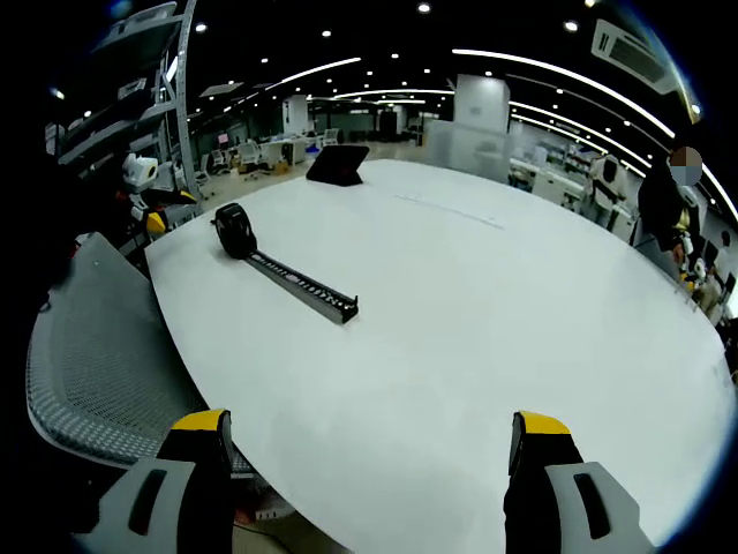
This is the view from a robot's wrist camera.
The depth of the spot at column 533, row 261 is 36.1 cm.
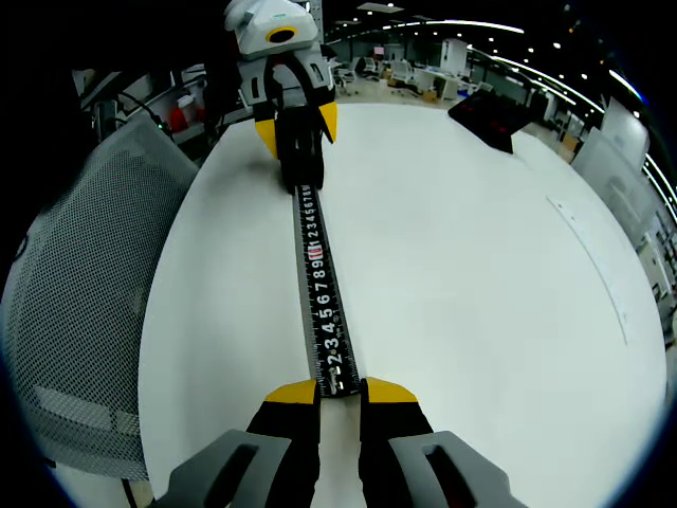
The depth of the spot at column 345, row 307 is 15.4 cm.
